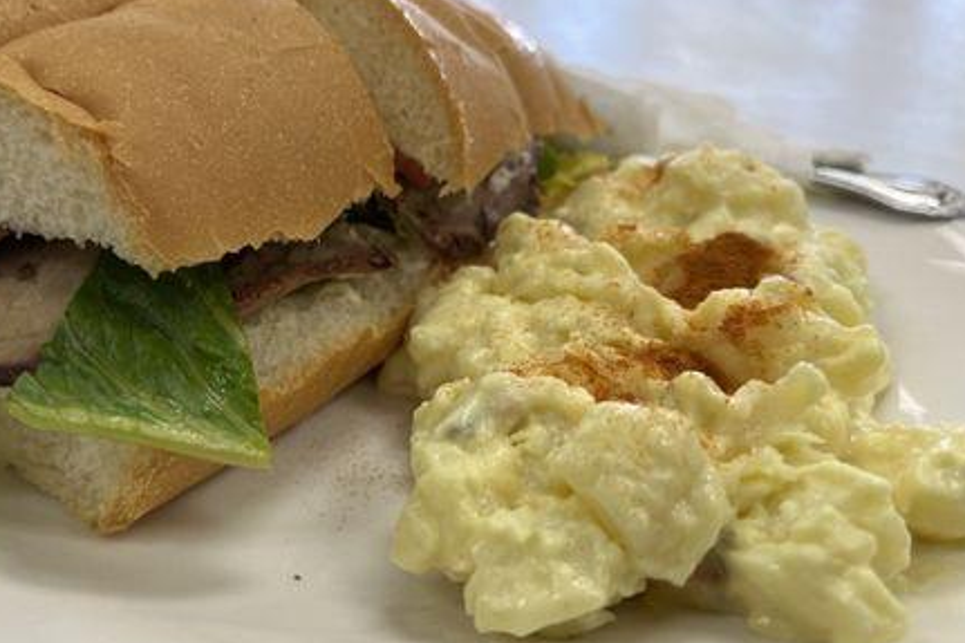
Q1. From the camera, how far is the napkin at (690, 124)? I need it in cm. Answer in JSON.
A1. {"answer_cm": 50.8}

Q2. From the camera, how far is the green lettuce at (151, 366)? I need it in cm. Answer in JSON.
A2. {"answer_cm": 35.4}

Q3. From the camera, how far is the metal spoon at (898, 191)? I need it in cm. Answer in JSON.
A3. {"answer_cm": 47.5}

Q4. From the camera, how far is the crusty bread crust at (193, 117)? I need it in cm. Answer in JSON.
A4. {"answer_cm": 36.7}

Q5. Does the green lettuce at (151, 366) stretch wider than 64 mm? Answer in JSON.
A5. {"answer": false}

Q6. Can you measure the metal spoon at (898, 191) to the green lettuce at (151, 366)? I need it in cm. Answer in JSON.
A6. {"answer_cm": 21.6}

